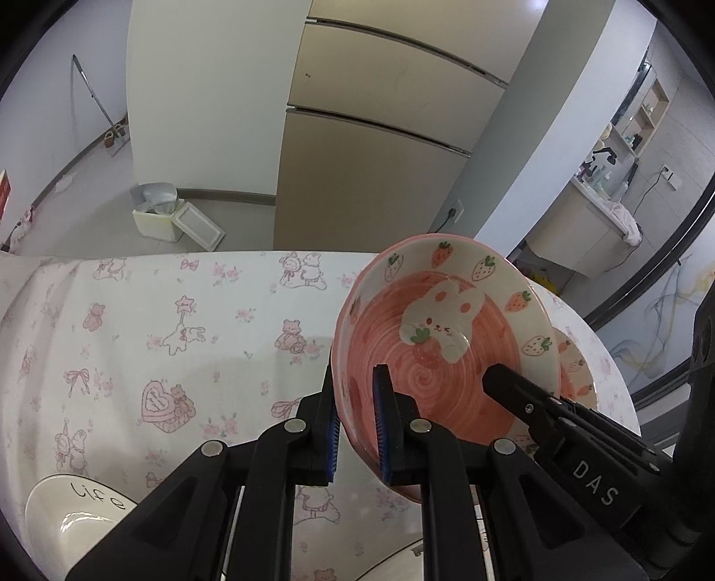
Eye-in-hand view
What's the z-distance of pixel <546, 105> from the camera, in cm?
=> 58.9 centimetres
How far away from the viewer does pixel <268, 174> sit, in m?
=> 1.253 metres
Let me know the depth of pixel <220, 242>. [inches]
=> 46.1 inches
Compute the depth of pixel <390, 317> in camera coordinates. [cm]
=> 14.3 centimetres
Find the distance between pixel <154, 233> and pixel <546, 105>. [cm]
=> 172.1 centimetres
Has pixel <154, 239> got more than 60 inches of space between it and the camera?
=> no
